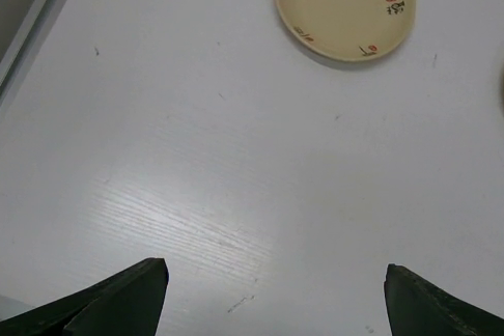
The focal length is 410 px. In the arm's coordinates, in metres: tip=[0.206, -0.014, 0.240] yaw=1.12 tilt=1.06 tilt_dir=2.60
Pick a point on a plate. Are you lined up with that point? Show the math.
Plate: pixel (353, 17)
Going straight down, the gripper lands at: (243, 285)
Gap right in the image ~ 0.107 m
Gap up in the image ~ 0.283 m
Image right, in the arm's axes = (cos(yaw), sin(yaw)) = (cos(1.12), sin(1.12)) = (0.436, 0.900)
Image up, in the arm's axes = (-sin(yaw), cos(yaw)) = (-0.900, 0.436)
Move = gap right * image right + gap up * image up = 0.107 * (0.436, 0.900) + 0.283 * (-0.900, 0.436) = (-0.208, 0.220) m
New position = tip + move = (0.206, -0.014) + (-0.208, 0.220) = (-0.002, 0.206) m
Distance to move = sqrt((-0.208)**2 + 0.220**2) = 0.303 m
Lined up (within 0.02 m)? 0.303 >= 0.02, so no
